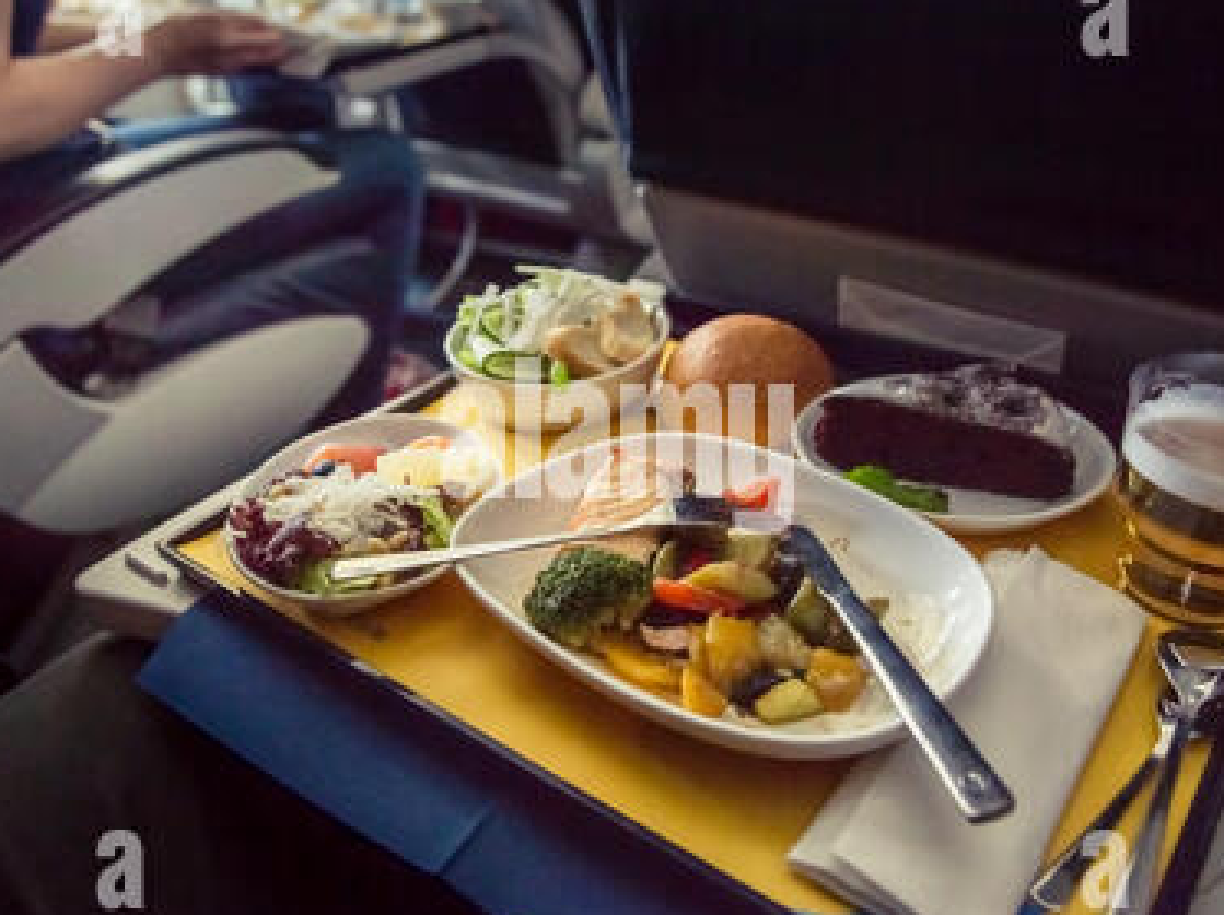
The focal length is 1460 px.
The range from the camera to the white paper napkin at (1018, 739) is 49.1 centimeters.
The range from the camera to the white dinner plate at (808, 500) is 58.9 centimeters.
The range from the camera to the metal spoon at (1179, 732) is 49.1 centimeters.
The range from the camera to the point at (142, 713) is 60.7 centimeters.
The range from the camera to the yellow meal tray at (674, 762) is 50.2 centimeters.
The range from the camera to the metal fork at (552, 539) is 54.8 centimeters.
